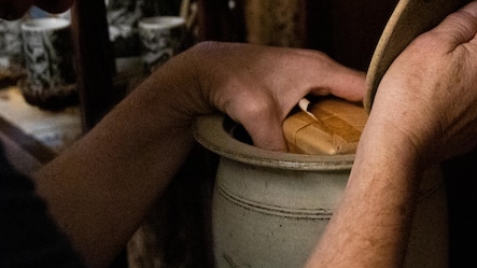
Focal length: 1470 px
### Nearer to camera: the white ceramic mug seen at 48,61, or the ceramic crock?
ceramic crock

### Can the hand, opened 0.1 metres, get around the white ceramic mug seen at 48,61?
yep

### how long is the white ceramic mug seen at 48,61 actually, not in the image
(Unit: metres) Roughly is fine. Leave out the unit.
0.1

